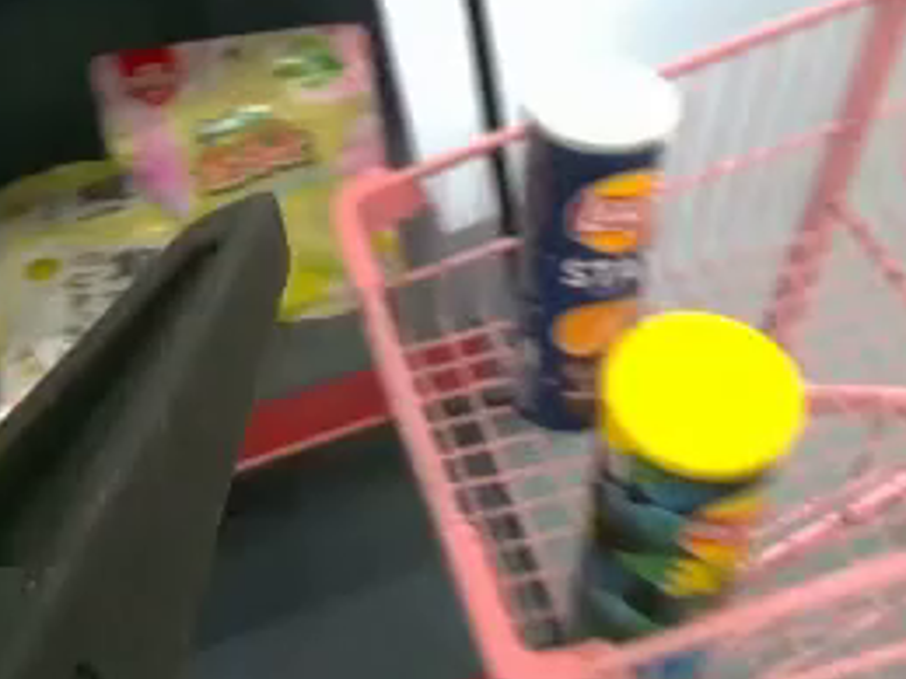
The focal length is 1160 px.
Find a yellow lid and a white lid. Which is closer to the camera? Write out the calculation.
Yellow lid: at (701, 393), depth ≈ 38.3 cm
White lid: at (603, 110), depth ≈ 50.6 cm
Compare the depths: 38.3 < 50.6
Closer to the camera: yellow lid
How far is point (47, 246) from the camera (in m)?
0.834
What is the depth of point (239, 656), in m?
1.039
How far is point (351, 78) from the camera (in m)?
0.725
